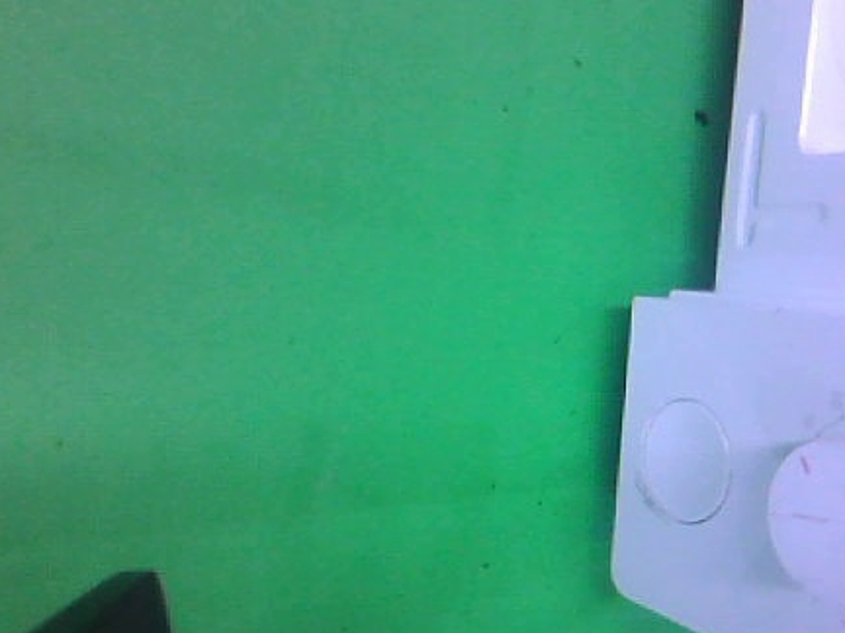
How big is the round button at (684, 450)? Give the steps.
True size ≈ 3.4 cm
Edge pixels: (684, 399), (684, 522)
Apparent size = 522 - 399 = 123 px
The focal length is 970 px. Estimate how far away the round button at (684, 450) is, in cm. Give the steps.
Depth = focal length * true size / apparent size = 970 * 3.4 / 123 = 26.8 cm
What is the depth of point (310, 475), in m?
0.267
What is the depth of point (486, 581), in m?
0.303
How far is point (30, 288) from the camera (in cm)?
22.5
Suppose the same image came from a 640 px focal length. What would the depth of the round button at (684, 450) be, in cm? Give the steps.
Depth = focal length * true size / apparent size = 640 * 3.4 / 123 = 17.7 cm
